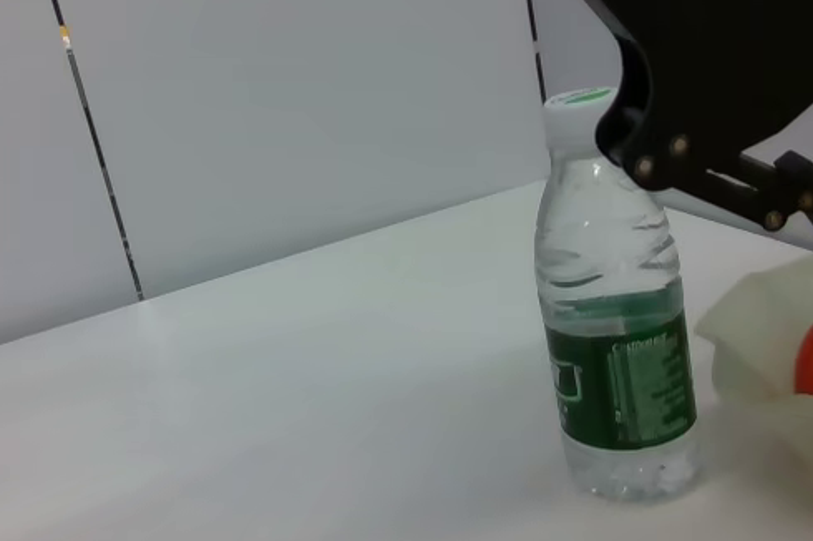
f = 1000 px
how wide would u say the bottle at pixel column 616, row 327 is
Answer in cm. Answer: Around 5.9 cm across.
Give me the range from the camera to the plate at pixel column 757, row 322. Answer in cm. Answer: 48.2 cm.
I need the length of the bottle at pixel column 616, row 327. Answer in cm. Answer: I'd guess 17.9 cm.
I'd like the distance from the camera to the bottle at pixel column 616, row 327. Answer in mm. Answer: Looks like 413 mm.
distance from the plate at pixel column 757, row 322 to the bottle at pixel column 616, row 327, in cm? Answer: About 10.9 cm apart.
